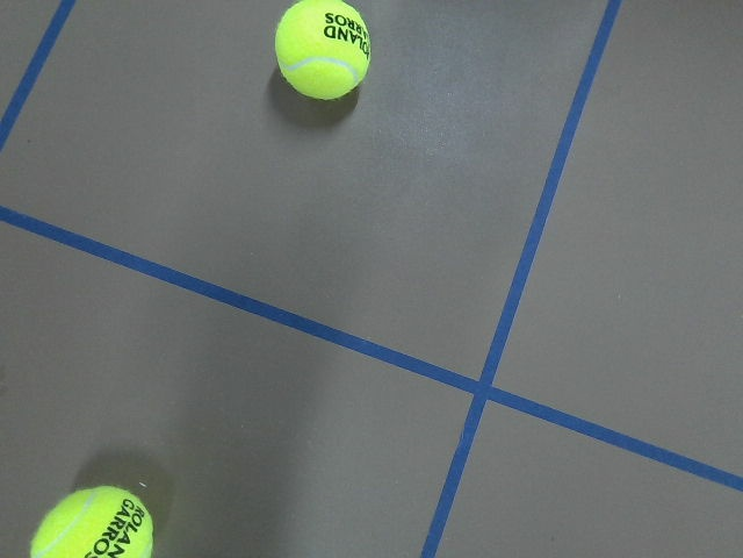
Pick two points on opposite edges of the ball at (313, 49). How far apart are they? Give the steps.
Physical size ≈ 6.5 cm
Edges: (275, 49), (369, 49)
Size in the image = 369 − 275 = 94 px
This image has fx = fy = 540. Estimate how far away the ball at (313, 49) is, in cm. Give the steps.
Distance from the camera = focal length × physical size / size in the image = 540 × 6.5 / 94 = 37.3 cm
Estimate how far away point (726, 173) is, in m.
0.43
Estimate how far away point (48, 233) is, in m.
0.39
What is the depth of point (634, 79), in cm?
43.3
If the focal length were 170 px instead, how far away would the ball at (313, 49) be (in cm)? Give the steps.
Distance from the camera = focal length × physical size / size in the image = 170 × 6.5 / 94 = 11.8 cm
